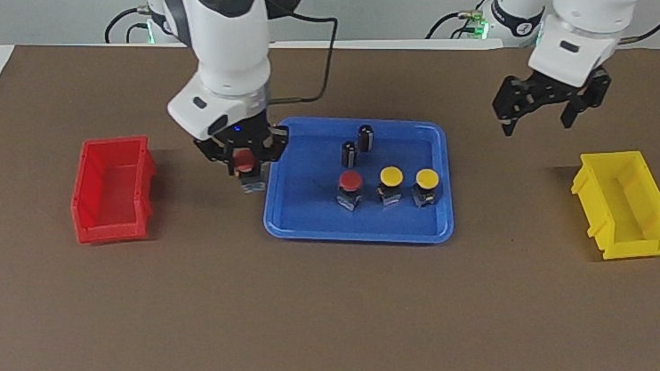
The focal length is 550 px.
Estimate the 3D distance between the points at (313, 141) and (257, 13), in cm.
50.7
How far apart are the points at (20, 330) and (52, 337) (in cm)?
5.2
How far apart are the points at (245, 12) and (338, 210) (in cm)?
49.3
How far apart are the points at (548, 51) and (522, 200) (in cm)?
46.3
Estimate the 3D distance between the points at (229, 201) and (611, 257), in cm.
67.9
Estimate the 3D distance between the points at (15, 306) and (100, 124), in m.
0.379
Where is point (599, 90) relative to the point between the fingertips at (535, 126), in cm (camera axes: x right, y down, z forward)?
6.4, -4.6, -6.3
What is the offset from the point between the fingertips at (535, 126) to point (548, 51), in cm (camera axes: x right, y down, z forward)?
-4.9, -7.6, -18.2
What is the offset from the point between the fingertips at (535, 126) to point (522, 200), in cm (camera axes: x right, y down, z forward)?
5.2, 12.7, 22.2
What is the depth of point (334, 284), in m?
0.917
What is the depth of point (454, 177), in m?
1.038
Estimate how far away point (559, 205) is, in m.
1.009
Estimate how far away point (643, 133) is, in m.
1.112
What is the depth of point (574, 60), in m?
0.606
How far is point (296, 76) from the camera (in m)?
1.181
